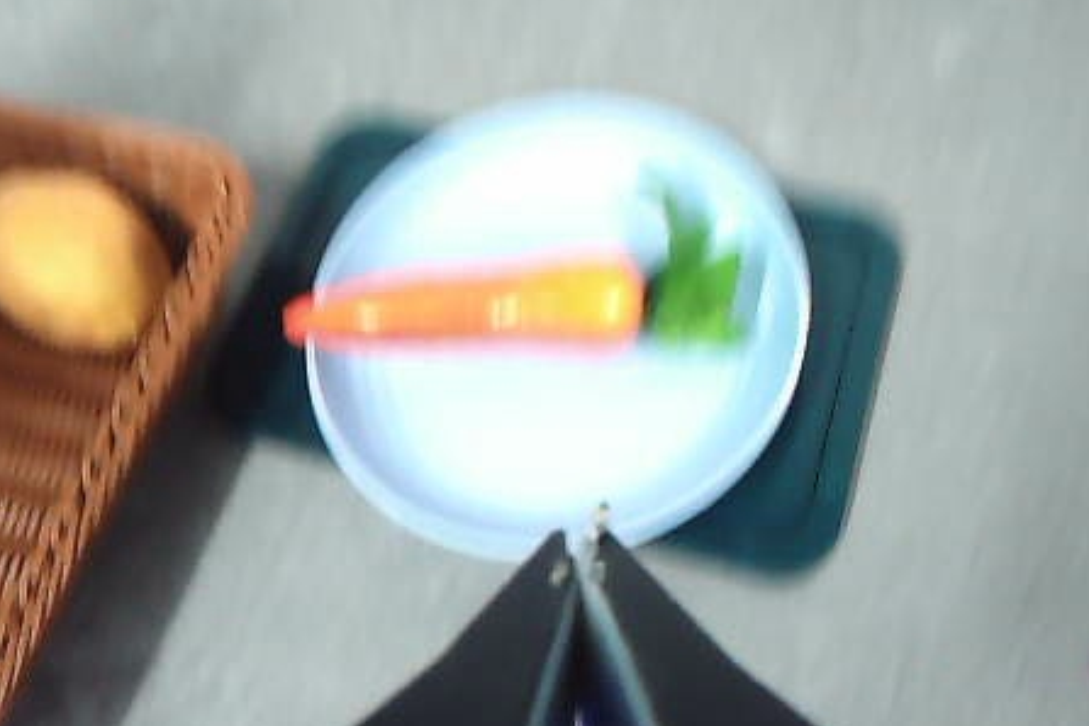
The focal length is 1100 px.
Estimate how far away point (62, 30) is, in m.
0.59
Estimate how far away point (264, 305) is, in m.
0.48
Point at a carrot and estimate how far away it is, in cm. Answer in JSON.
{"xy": [590, 300], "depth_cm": 41.3}
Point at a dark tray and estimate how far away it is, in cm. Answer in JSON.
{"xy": [780, 520], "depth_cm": 41.0}
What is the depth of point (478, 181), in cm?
47.6
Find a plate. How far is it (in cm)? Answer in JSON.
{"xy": [488, 449], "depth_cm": 43.6}
